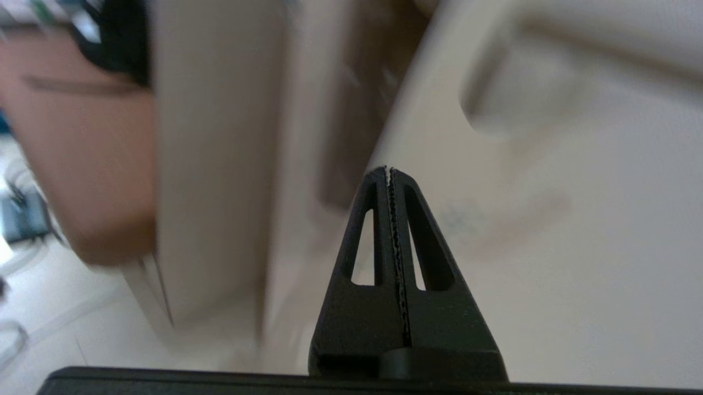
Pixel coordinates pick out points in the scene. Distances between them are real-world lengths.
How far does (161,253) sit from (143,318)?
339 mm

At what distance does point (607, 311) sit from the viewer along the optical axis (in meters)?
0.232

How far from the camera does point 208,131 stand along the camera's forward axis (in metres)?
0.689

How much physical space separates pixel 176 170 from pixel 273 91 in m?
0.251

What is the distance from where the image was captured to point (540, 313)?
0.253 meters

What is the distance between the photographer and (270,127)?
78.5cm

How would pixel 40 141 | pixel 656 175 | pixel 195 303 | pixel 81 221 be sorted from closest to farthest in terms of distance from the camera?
pixel 656 175, pixel 81 221, pixel 40 141, pixel 195 303

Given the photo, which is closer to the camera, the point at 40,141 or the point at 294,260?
the point at 294,260

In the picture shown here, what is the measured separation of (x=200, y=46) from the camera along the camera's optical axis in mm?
582

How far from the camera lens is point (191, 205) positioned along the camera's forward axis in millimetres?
767

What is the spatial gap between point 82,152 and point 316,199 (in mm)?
849

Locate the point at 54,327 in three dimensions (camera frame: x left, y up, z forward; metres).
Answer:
(0.795, -0.341, 0.933)

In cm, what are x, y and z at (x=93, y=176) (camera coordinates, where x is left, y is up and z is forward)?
(57.4, 5.0, 77.3)

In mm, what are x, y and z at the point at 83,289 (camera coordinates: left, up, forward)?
(786, -263, 1022)

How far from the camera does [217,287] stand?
0.989 metres

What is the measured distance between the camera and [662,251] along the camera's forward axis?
19.4 centimetres

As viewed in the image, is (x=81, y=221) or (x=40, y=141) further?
(x=40, y=141)

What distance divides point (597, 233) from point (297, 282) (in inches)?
8.68

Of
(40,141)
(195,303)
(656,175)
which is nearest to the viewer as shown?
(656,175)

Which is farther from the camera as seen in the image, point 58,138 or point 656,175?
point 58,138

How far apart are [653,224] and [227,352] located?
1001mm

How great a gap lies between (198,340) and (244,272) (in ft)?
0.699

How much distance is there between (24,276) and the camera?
1.026 m
